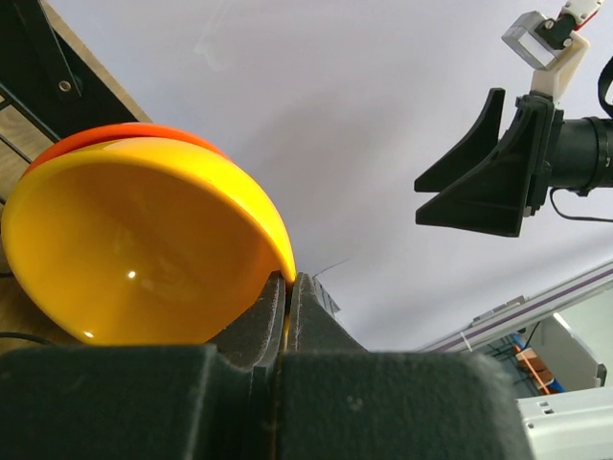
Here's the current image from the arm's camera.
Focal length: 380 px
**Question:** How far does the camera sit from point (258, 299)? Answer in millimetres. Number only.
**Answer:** 113

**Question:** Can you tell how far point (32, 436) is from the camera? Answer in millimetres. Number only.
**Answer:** 30

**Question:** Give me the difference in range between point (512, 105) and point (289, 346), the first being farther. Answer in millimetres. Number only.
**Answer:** 427

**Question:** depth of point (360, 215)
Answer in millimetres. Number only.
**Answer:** 594

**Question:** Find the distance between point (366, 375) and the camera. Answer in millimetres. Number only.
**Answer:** 32

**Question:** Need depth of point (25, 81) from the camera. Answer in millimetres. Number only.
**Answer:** 201

